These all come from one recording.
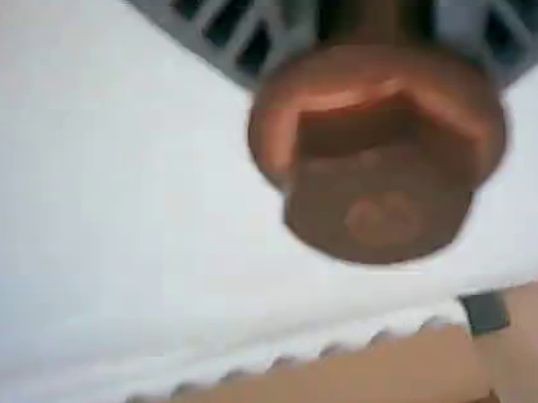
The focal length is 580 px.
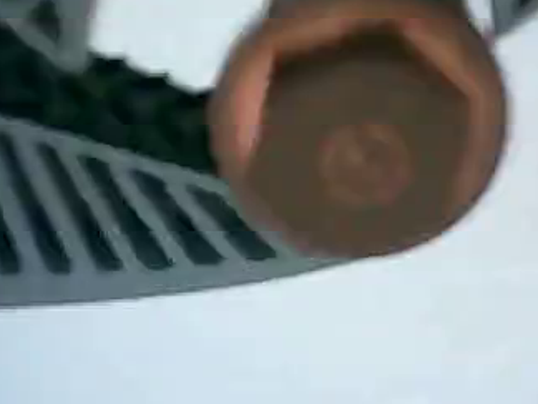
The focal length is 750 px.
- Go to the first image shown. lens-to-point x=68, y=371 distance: 313 mm
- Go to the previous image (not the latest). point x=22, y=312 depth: 323 mm
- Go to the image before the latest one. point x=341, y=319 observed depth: 320 mm
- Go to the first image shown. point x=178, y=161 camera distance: 335 mm
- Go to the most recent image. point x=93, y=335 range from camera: 273 mm
